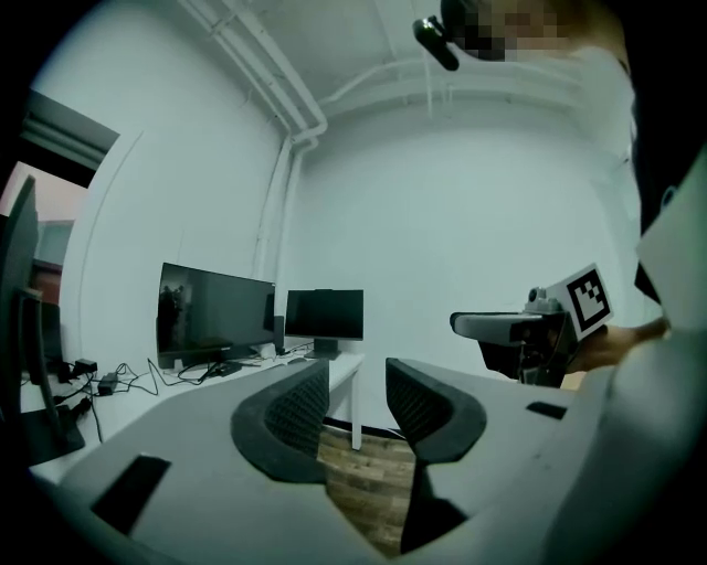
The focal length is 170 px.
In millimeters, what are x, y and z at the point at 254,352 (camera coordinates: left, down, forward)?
(630, 434, 888)

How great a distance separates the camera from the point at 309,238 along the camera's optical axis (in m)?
1.51

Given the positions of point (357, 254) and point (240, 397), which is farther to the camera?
point (357, 254)

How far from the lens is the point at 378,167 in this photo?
143.2cm

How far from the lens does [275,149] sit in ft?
4.10

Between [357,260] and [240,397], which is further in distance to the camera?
[357,260]

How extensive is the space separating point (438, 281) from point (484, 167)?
1.18m

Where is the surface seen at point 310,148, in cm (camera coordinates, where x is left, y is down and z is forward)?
(50.7, -147.6, 150.8)

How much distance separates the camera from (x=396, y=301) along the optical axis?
1.18 m

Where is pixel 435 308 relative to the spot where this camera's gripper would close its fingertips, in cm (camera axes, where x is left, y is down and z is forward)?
(-53.5, 12.8, 97.1)

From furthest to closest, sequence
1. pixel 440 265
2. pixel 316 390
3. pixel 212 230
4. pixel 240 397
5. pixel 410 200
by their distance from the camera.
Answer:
pixel 410 200
pixel 440 265
pixel 212 230
pixel 316 390
pixel 240 397

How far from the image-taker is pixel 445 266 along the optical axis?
110.2cm

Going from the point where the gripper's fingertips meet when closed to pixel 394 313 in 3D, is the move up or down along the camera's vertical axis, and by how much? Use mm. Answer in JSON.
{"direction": "down", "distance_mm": 174}

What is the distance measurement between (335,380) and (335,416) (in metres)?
0.86

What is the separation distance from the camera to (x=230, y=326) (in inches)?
27.00

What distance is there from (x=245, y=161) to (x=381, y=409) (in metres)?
2.16

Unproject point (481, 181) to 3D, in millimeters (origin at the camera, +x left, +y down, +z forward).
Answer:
(-1051, -858, 1093)

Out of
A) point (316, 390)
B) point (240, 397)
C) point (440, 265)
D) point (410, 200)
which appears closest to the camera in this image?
point (240, 397)

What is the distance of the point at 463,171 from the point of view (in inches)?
45.44

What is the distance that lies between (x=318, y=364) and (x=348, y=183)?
1.74 meters

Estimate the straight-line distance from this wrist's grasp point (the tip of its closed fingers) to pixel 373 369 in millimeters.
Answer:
1186

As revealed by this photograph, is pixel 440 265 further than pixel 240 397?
Yes

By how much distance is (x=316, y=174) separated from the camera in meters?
1.67

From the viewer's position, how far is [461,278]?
1.05 metres

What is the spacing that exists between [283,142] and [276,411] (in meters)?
2.05

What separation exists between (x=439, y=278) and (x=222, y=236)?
1467 millimetres

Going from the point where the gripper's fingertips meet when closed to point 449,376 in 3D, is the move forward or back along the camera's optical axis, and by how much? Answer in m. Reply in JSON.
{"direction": "back", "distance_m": 0.035}
